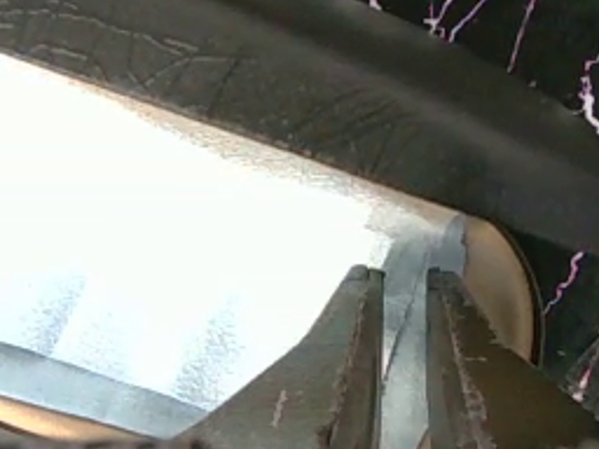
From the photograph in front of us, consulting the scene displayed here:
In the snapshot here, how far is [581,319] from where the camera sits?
14.9 cm

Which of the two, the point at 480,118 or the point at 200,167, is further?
the point at 200,167

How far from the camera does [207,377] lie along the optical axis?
6.47 inches

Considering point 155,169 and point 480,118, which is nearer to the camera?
point 480,118

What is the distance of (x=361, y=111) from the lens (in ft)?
0.344

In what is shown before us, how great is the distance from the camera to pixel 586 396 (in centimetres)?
9.0

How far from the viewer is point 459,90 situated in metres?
0.106

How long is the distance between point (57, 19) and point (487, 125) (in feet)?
0.166

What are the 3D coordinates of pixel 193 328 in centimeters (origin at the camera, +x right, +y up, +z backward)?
(-1.8, -1.8, -16.3)

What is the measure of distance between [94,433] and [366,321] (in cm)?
6.7

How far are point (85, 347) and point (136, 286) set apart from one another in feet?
0.050

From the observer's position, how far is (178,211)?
0.158 meters

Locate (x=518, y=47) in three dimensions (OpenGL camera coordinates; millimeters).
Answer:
(35, 28, -143)

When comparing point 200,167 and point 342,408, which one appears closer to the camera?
point 342,408

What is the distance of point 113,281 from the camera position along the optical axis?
0.166m

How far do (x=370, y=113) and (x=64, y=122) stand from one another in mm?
71

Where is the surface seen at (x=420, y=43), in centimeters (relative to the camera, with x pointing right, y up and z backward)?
(1.5, 2.2, -11.1)

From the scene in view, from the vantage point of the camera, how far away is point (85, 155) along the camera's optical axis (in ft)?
0.524

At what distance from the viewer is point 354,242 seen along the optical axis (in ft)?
0.491

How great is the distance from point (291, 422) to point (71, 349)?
0.092 m

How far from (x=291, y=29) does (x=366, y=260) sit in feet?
0.179
